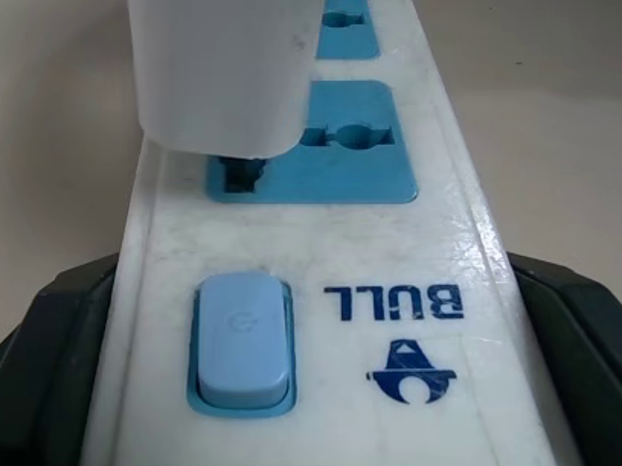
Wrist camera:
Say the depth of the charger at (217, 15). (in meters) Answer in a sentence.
The z-distance from the camera to the charger at (217, 15) is 0.065 m.
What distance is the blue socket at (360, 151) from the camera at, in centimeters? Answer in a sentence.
From the viewpoint of this photo, the blue socket at (360, 151) is 10.1 cm away.
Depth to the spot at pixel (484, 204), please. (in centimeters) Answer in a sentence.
The z-distance from the camera to the spot at pixel (484, 204) is 9.5 cm.
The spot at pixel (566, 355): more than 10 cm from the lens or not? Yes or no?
no
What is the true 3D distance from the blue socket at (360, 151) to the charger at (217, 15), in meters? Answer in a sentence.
A string stretched from the blue socket at (360, 151) to the charger at (217, 15) would measure 0.042 m.
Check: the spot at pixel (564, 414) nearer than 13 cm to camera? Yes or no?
yes
